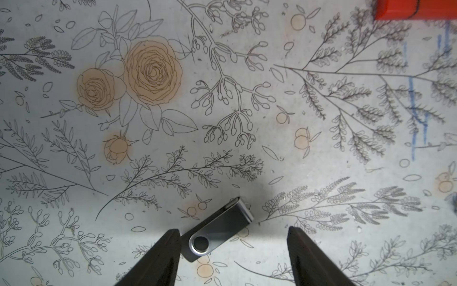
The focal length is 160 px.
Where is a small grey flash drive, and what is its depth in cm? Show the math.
Location: (232, 217)
Opposite edges: (206, 219), (222, 242)
Apparent size = √((222 − 206)² + (242 − 219)²) = 28 px
Physical size ≈ 1.8 cm
Distance from the camera = focal length × physical size / apparent size = 160 × 1.8 / 28 = 10.3 cm
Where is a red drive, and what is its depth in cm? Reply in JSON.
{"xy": [392, 9], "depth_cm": 8.8}
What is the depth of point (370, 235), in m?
0.111
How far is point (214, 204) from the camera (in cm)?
11.5
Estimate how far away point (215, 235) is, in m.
0.107
